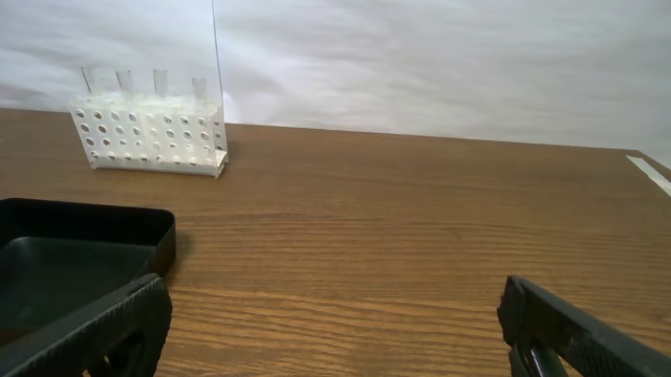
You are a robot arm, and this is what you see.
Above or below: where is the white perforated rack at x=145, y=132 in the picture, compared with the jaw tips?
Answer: above
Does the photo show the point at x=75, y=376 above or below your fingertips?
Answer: below
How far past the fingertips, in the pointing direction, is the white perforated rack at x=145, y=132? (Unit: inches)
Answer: 12.7 in
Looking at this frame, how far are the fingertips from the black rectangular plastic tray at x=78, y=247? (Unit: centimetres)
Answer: 34.6 cm
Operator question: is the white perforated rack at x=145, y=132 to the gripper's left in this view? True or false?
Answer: true
